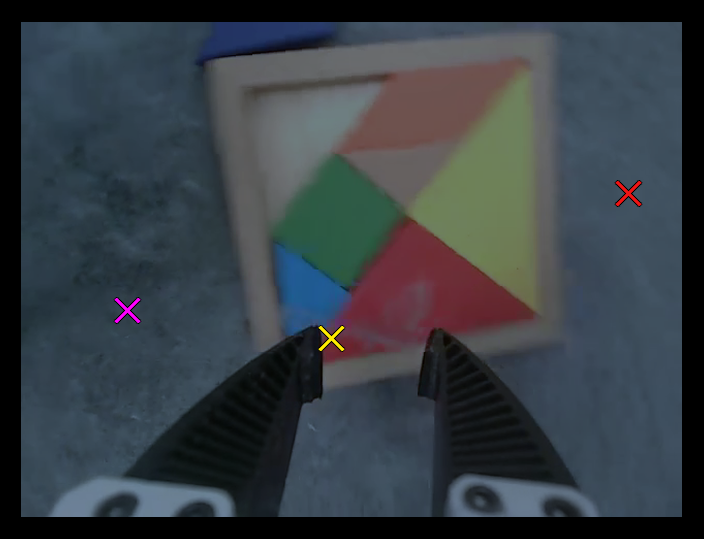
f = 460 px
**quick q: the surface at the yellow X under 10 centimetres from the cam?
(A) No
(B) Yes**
(A) No

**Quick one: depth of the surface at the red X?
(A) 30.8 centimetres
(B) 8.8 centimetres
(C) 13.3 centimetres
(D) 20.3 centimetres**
(D) 20.3 centimetres

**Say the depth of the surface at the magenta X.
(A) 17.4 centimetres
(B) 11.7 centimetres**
(A) 17.4 centimetres

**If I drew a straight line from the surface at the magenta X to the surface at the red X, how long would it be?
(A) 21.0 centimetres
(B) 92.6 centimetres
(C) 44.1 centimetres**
(A) 21.0 centimetres

